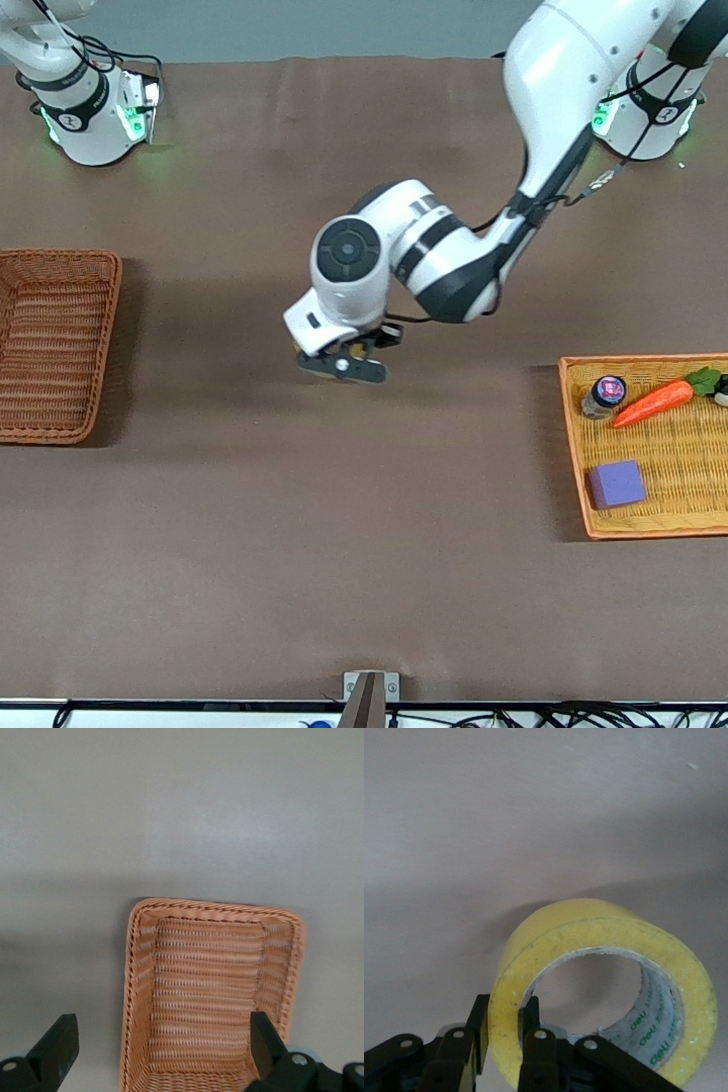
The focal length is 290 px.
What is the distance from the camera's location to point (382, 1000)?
0.235 metres

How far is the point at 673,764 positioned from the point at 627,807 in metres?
0.043

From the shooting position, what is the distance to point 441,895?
0.725 ft

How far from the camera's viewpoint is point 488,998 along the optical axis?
154mm

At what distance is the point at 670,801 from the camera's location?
22.1 centimetres

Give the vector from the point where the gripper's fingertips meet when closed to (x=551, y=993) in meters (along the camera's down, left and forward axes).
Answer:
(0.007, -0.027, 0.086)

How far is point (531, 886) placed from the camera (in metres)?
0.225

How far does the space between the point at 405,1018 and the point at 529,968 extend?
0.167m

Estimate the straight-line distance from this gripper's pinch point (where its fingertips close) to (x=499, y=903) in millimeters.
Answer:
95

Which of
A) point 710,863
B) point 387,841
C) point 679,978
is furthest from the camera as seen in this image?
point 710,863

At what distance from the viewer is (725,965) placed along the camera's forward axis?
0.257 meters

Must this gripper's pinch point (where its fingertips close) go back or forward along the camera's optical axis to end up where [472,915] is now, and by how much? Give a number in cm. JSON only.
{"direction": "forward", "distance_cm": 6.4}

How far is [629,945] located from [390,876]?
179 millimetres

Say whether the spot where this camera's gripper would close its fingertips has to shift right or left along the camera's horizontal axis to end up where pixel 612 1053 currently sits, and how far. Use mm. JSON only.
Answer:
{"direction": "right", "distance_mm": 46}

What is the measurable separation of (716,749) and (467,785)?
0.583ft

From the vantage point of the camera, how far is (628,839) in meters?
0.222

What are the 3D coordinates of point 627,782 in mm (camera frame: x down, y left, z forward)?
(-91, -57, 215)

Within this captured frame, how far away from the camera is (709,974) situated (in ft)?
0.845

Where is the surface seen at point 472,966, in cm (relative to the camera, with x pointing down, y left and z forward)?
(4.6, 6.0, 23.6)

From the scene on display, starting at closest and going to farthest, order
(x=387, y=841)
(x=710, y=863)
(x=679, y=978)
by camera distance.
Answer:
(x=679, y=978) < (x=387, y=841) < (x=710, y=863)

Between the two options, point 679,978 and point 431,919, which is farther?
point 431,919

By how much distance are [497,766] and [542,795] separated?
37mm

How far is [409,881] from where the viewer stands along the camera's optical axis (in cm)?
21.6

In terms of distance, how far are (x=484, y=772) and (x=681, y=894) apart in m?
0.174

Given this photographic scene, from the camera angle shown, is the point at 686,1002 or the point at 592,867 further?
the point at 592,867

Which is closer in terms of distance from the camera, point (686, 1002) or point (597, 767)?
point (686, 1002)

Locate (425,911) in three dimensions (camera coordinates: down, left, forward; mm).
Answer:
(2, 94, 222)
